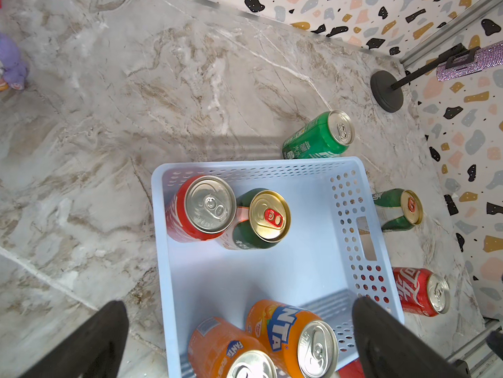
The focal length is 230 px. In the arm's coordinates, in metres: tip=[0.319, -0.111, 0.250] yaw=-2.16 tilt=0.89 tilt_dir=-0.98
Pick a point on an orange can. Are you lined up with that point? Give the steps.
Orange can: at (225, 354)
Going straight down, the gripper lands at: (171, 283)
Error right in the image ≈ 0.051 m
Error up in the image ≈ -0.057 m
Image right, in the arm's axes = (cos(yaw), sin(yaw)) = (cos(-2.16), sin(-2.16)) = (-0.556, -0.831)
Image up, in the arm's axes = (-sin(yaw), cos(yaw)) = (0.831, -0.556)
Move = error right * image right + error up * image up = 0.051 * (-0.556, -0.831) + (-0.057) * (0.831, -0.556) = (-0.076, -0.011) m
Target = tip + move = (0.319, -0.111) + (-0.076, -0.011) = (0.243, -0.122) m
Distance to move = sqrt((-0.076)^2 + (-0.011)^2) = 0.077 m
Lined up (within 0.02 m)? 0.077 >= 0.02, so no
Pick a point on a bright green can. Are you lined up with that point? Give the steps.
Bright green can: at (325, 138)
Going straight down, the gripper lands at: (171, 283)
Error right in the image ≈ 0.198 m
Error up in the image ≈ 0.178 m
Image right, in the arm's axes = (cos(yaw), sin(yaw)) = (cos(-2.16), sin(-2.16)) = (-0.556, -0.831)
Image up, in the arm's axes = (-sin(yaw), cos(yaw)) = (0.831, -0.556)
Move = error right * image right + error up * image up = 0.198 * (-0.556, -0.831) + 0.178 * (0.831, -0.556) = (0.038, -0.264) m
Target = tip + move = (0.319, -0.111) + (0.038, -0.264) = (0.357, -0.375) m
Distance to move = sqrt(0.038^2 + (-0.264)^2) = 0.267 m
Lined up (within 0.02 m)? 0.267 >= 0.02, so no
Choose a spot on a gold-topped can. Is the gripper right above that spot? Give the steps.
Gold-topped can: at (262, 220)
Going straight down, the gripper lands at: (171, 283)
Error right in the image ≈ 0.085 m
Error up in the image ≈ 0.058 m
Image right, in the arm's axes = (cos(yaw), sin(yaw)) = (cos(-2.16), sin(-2.16)) = (-0.556, -0.831)
Image up, in the arm's axes = (-sin(yaw), cos(yaw)) = (0.831, -0.556)
Move = error right * image right + error up * image up = 0.085 * (-0.556, -0.831) + 0.058 * (0.831, -0.556) = (0.001, -0.103) m
Target = tip + move = (0.319, -0.111) + (0.001, -0.103) = (0.320, -0.214) m
Distance to move = sqrt(0.001^2 + (-0.103)^2) = 0.103 m
Lined up (within 0.02 m)? 0.103 >= 0.02, so no
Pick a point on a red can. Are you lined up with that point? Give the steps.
Red can: at (422, 286)
Going straight down, the gripper lands at: (171, 283)
Error right in the image ≈ 0.362 m
Error up in the image ≈ -0.013 m
Image right, in the arm's axes = (cos(yaw), sin(yaw)) = (cos(-2.16), sin(-2.16)) = (-0.556, -0.831)
Image up, in the arm's axes = (-sin(yaw), cos(yaw)) = (0.831, -0.556)
Move = error right * image right + error up * image up = 0.362 * (-0.556, -0.831) + (-0.013) * (0.831, -0.556) = (-0.212, -0.294) m
Target = tip + move = (0.319, -0.111) + (-0.212, -0.294) = (0.107, -0.405) m
Distance to move = sqrt((-0.212)^2 + (-0.294)^2) = 0.362 m
Lined up (within 0.02 m)? 0.362 >= 0.02, so no
